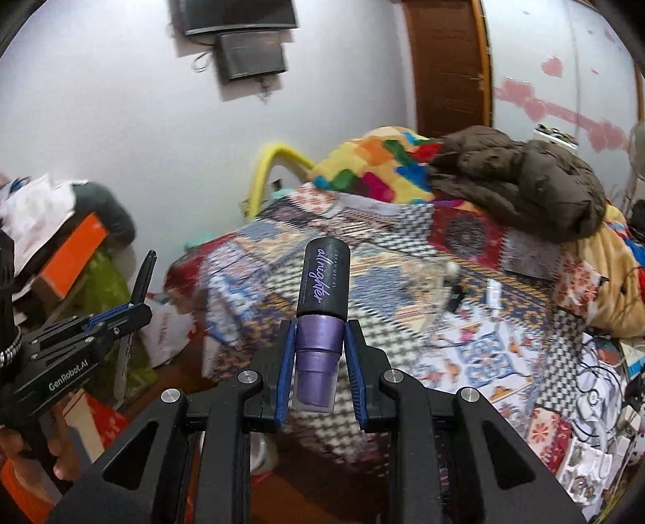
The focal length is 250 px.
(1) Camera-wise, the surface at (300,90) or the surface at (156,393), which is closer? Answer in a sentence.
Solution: That's the surface at (156,393).
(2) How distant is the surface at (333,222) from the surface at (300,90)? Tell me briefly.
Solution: roughly 119.7 centimetres
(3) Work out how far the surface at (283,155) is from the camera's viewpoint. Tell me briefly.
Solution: 145.4 centimetres or so.
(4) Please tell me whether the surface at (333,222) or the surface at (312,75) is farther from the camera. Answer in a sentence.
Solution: The surface at (312,75) is the more distant one.
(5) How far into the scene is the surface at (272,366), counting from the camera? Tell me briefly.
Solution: Roughly 8.4 centimetres from the viewpoint.
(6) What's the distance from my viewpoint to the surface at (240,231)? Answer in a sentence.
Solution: The depth is 64.8 centimetres.
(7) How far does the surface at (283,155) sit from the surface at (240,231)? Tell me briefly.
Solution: Straight line: 99.1 centimetres.
